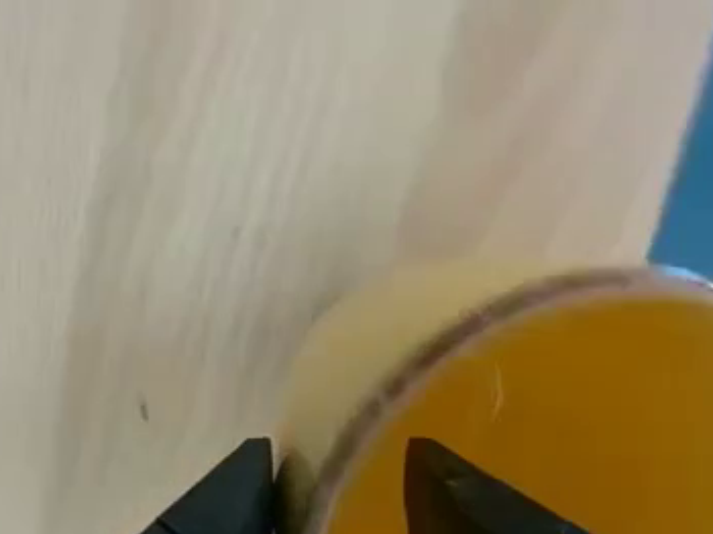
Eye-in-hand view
How far do the arm's fingertips sit from the yellow mug?
About 6.0 cm from the yellow mug.
